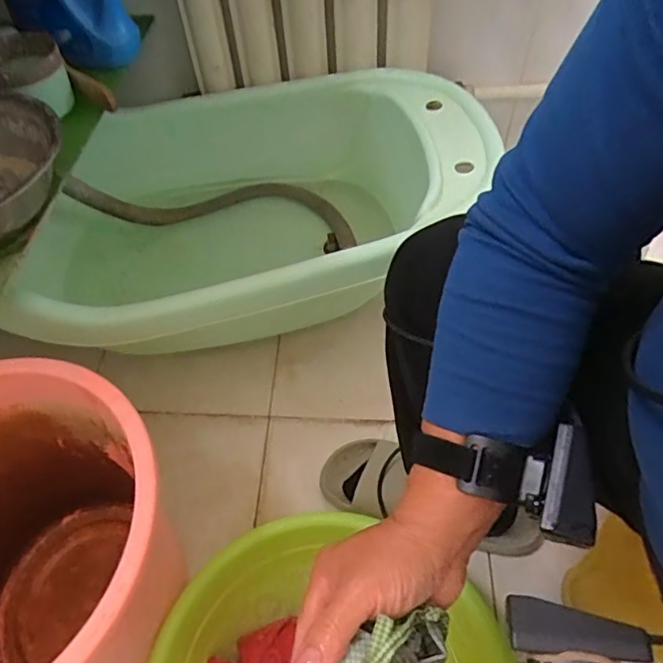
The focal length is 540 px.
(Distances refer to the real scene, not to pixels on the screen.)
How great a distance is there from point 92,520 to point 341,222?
2.088 feet

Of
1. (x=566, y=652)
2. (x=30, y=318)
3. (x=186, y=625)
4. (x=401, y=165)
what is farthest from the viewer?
(x=401, y=165)

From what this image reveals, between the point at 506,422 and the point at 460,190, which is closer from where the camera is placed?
the point at 506,422

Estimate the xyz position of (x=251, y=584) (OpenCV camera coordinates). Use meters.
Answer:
(-0.093, 0.292, 0.618)

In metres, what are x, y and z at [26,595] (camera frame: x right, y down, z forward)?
(-0.399, 0.345, 0.678)

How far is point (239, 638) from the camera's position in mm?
617

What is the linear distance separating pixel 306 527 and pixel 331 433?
0.206m

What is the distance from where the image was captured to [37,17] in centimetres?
78.7

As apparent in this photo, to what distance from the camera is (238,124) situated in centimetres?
94.8

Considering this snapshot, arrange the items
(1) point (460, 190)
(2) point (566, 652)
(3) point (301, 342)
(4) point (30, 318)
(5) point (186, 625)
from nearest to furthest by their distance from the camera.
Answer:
(2) point (566, 652) → (5) point (186, 625) → (4) point (30, 318) → (1) point (460, 190) → (3) point (301, 342)

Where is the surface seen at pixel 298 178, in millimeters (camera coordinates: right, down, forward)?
(-65, -293, 1045)

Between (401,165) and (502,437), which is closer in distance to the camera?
(502,437)

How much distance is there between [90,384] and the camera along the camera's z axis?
1.693ft

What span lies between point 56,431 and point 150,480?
9.12 inches

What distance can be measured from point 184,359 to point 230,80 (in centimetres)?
55.9

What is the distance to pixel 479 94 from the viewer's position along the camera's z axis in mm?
993

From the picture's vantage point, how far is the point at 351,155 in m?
0.995

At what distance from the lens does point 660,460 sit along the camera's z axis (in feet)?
1.056

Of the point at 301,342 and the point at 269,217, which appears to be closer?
the point at 301,342

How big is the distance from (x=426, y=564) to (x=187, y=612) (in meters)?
0.358

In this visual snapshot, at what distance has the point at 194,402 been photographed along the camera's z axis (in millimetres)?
842

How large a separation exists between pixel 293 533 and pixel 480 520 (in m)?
0.325

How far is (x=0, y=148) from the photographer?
2.160 ft
